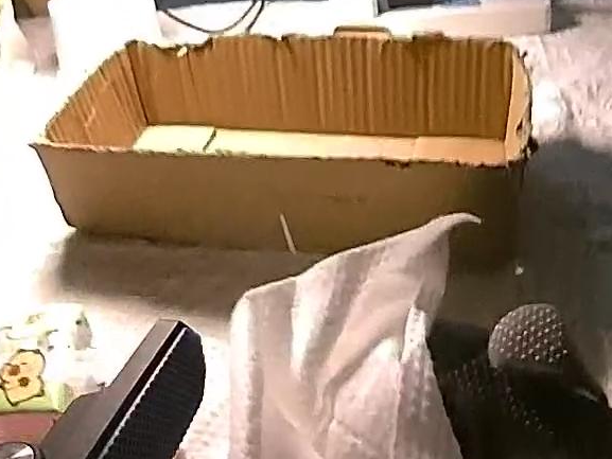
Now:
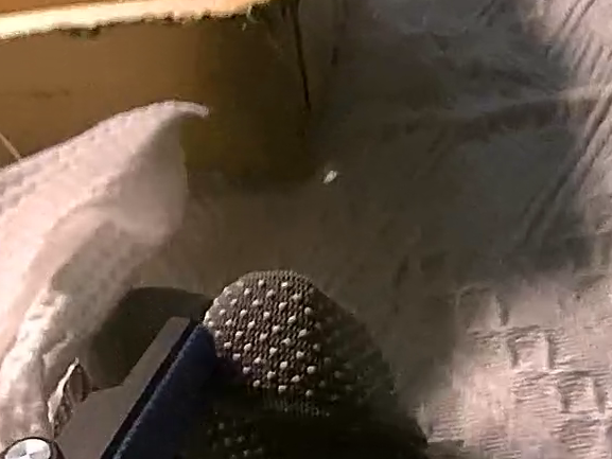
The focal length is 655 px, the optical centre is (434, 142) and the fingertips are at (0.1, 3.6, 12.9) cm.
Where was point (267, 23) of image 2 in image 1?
[514, 174]
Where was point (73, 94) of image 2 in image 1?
[366, 201]
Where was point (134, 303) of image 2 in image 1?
[441, 329]
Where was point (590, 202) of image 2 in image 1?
out of view
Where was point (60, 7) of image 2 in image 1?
[282, 133]
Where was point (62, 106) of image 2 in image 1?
[351, 208]
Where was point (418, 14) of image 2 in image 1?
[563, 169]
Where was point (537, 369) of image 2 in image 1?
out of view
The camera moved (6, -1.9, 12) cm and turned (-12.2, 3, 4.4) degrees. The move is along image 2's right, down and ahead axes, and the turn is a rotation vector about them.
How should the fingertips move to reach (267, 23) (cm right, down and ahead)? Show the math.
In image 1: (514, 174)
Lens distortion: small
Without the rotation = (514, 174) rotated by (12.2, -3, -4.4) degrees = (477, 29)
Shift in x = 477 - 267 = 210 px
Pixels from centre = 477 - 434 = 43 px
Depth = (focal length * move right - pixels from centre * move ahead) / shift = (655 * 6 - 43 * 12) / 210 = (3930 - 516) / 210 = 3414 / 210 = 16.3 cm
Right of the camera ~ -4.3 cm
Down from the camera ~ -3.1 cm
From the fingertips = (right, down, depth) - fingertips = (-4.3, -3.1, 16.3) - (0.1, 3.6, 12.9) = (-4.4, -6.7, 3.4) cm
Would closing now pinch that exact spot? no
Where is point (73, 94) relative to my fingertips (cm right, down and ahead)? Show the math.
In image 1: (366, 201)
Lens distortion: too large to triangulate
Depth by eye ~ 17.2 cm
Right of the camera ~ -10.7 cm
Down from the camera ~ -1.4 cm
From the fingertips = (right, down, depth) - fingertips = (-10.7, -1.4, 17.2) - (0.1, 3.6, 12.9) = (-10.8, -5.0, 4.3) cm
Would closing now pinch that exact spot? no
